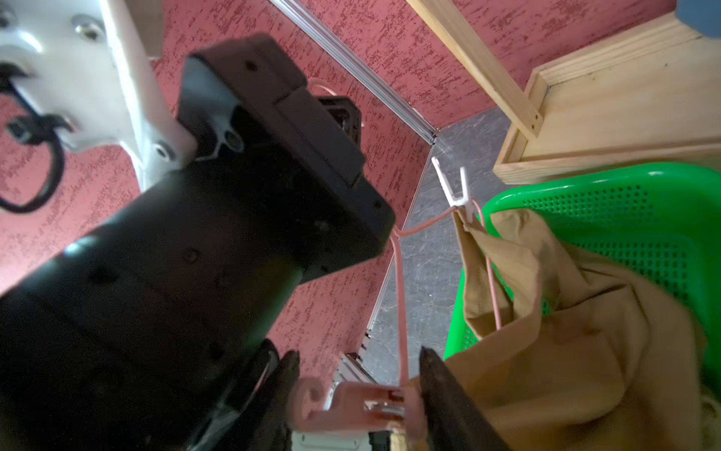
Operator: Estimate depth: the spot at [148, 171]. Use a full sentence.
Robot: The spot at [148, 171] is at a depth of 0.083 meters.
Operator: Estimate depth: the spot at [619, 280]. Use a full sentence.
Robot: The spot at [619, 280] is at a depth of 0.314 meters.
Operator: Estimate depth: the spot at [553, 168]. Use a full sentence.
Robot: The spot at [553, 168] is at a depth of 0.424 meters.
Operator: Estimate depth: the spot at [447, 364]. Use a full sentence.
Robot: The spot at [447, 364] is at a depth of 0.173 meters.
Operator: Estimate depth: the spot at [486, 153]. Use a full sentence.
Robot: The spot at [486, 153] is at a depth of 0.623 meters.
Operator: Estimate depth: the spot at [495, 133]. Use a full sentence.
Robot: The spot at [495, 133] is at a depth of 0.627 meters.
